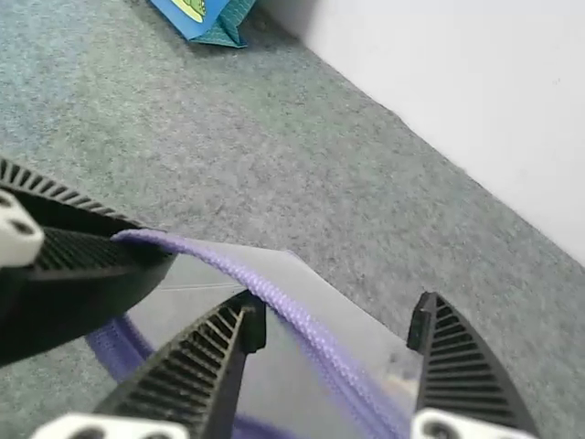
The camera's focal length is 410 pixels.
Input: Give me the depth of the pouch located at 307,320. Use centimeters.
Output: 11.3 centimeters
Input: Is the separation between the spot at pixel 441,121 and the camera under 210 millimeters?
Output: No
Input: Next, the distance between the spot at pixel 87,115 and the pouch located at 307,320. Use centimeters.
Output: 36.7 centimeters
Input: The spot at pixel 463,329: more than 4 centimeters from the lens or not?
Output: Yes
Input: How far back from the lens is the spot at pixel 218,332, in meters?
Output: 0.105 meters
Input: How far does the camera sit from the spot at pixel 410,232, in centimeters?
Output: 39.4 centimeters
